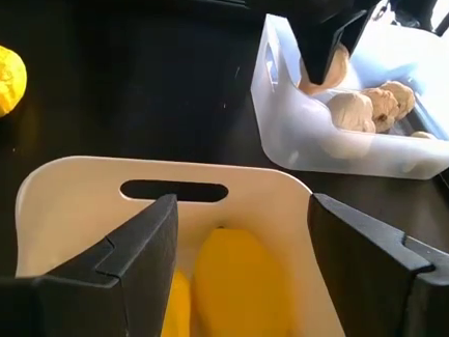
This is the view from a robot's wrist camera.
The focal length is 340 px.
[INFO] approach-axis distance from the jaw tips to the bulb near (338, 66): 0.202m
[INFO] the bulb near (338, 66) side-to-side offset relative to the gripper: right: 0.095m
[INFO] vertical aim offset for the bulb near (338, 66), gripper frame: up: 0.021m
